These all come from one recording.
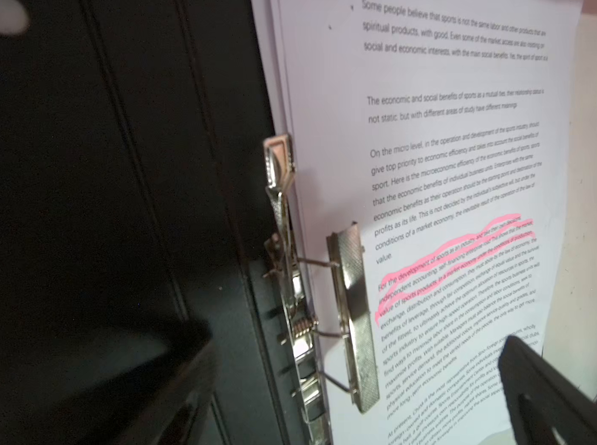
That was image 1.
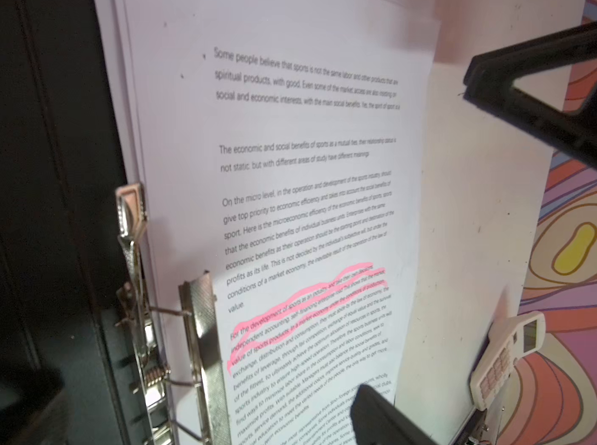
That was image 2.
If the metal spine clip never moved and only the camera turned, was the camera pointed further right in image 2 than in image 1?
Yes

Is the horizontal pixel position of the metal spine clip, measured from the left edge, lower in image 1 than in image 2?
No

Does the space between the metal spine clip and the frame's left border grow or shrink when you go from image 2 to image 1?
Grow

